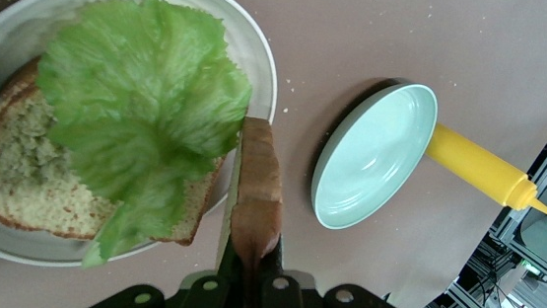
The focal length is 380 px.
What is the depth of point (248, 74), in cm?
27.7
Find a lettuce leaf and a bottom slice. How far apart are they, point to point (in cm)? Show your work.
Lettuce leaf: pixel (142, 101), depth: about 21.6 cm
Bottom slice: pixel (25, 175), depth: about 20.6 cm
Gap in the image plane: about 7.3 cm
Depth gap = 21.6 - 20.6 = 1.0 cm
Distance = sqrt(gap in the image plane^2 + depth gap^2) = sqrt(7.3^2 + 1.0^2) = 7.4 cm
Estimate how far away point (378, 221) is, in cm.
62.0
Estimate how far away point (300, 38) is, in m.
0.309
